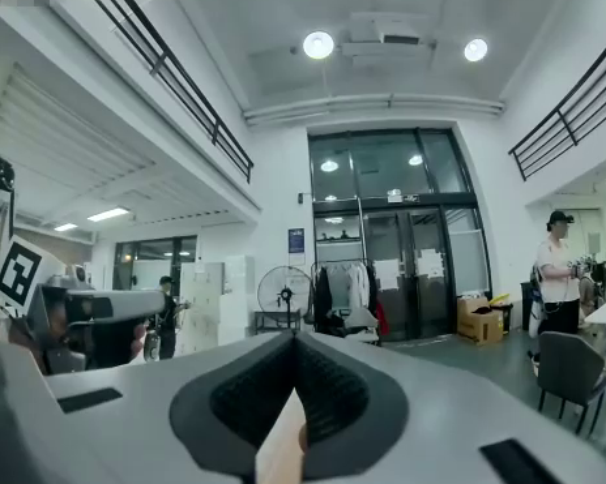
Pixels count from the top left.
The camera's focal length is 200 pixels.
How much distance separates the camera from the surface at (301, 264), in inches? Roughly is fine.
139
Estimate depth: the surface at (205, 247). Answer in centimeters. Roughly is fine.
388
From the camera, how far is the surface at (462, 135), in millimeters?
3499
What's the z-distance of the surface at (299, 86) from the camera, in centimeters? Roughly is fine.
414
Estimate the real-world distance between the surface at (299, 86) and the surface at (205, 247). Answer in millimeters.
4490
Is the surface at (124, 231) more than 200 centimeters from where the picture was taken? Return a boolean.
True
